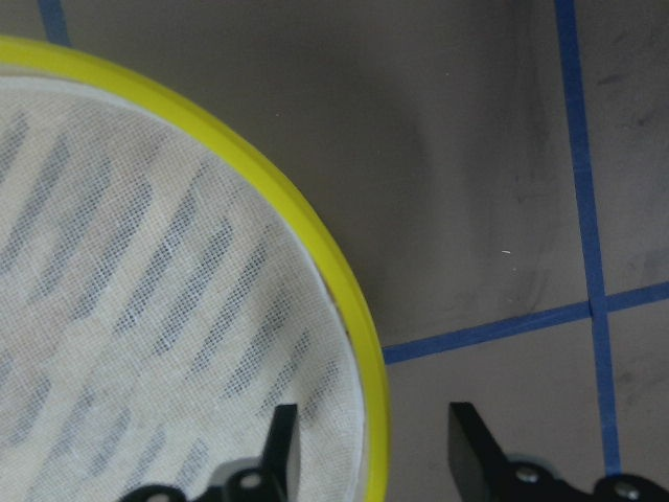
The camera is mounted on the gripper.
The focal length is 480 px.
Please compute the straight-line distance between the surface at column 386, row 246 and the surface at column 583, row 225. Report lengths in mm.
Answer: 108 millimeters
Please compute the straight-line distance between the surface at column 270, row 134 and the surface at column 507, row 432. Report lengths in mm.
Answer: 210 millimeters
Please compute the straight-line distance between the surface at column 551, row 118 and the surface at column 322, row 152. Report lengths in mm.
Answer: 119 millimeters
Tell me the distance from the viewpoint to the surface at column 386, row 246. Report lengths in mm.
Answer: 250 millimeters
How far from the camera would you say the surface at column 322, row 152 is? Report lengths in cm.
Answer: 23.9 centimeters
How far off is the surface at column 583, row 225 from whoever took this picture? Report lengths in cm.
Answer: 25.8 centimeters
